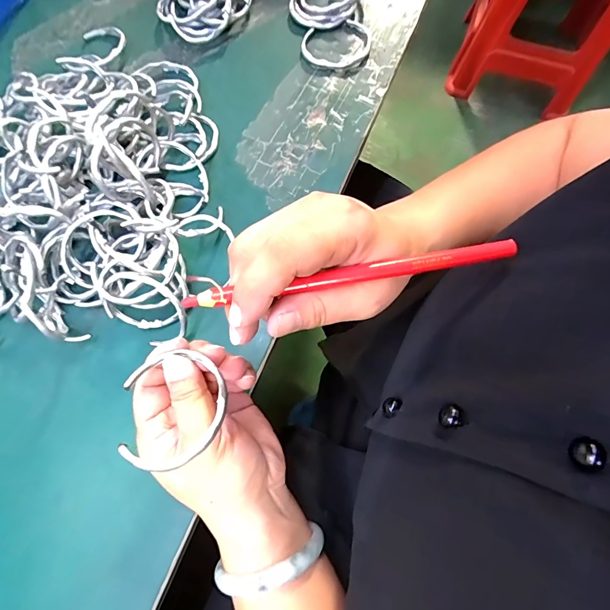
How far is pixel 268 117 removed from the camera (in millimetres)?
350

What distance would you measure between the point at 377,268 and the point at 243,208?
0.594 ft

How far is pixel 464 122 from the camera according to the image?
1144 mm

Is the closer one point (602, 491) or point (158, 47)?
point (602, 491)

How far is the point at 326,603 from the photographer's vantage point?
0.712 feet

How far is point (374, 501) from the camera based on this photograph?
0.645ft

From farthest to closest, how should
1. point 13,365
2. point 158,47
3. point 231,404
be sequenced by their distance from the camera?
1. point 158,47
2. point 13,365
3. point 231,404

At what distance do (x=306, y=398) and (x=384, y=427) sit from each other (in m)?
0.195

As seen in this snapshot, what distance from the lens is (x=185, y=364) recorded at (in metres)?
0.217

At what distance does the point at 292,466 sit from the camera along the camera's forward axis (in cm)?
36.3

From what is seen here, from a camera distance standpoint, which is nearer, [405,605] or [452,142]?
[405,605]

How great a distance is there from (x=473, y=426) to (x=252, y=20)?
42.2 centimetres

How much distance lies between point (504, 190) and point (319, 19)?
25.8 cm

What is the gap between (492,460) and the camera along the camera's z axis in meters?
0.146

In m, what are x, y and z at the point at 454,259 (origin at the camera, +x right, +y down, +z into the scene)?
(0.074, -0.022, 0.185)

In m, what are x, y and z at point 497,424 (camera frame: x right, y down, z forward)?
(0.079, 0.049, 0.153)

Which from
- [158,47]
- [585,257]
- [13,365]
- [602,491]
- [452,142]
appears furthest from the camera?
[452,142]

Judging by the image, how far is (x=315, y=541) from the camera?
22.4 centimetres

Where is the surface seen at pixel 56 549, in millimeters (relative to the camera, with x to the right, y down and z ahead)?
(-178, 176, 268)

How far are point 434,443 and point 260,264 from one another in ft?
0.360

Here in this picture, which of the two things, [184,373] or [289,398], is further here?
[289,398]

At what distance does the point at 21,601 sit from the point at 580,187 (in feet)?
1.419

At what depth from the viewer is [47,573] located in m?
0.265
